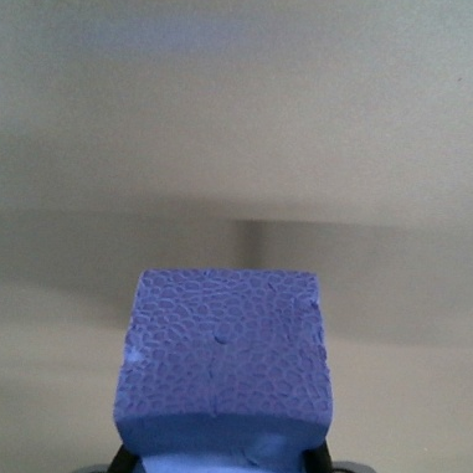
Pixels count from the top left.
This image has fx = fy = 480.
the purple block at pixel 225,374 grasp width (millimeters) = 56
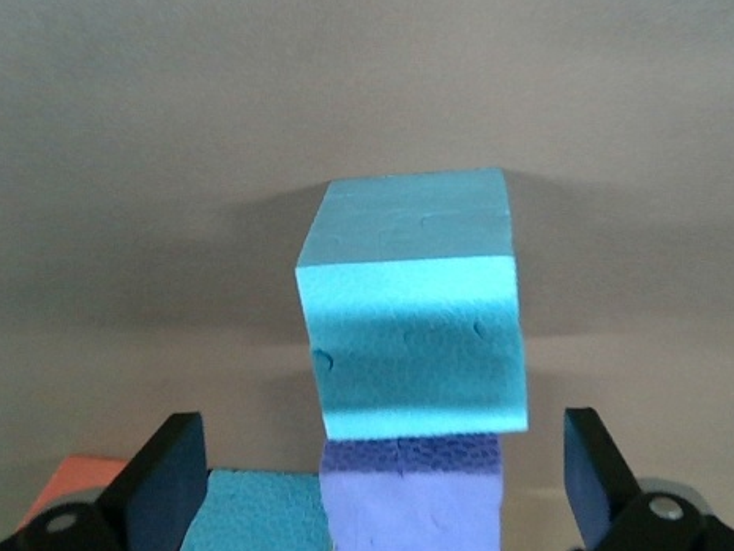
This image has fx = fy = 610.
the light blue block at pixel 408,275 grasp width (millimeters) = 55
